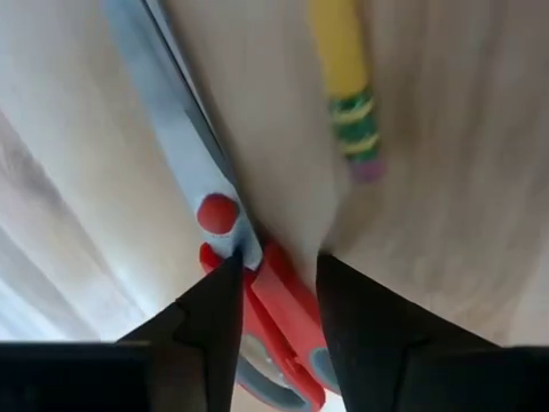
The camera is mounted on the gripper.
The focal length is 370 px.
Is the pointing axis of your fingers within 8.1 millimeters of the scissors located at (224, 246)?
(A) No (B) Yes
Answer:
A
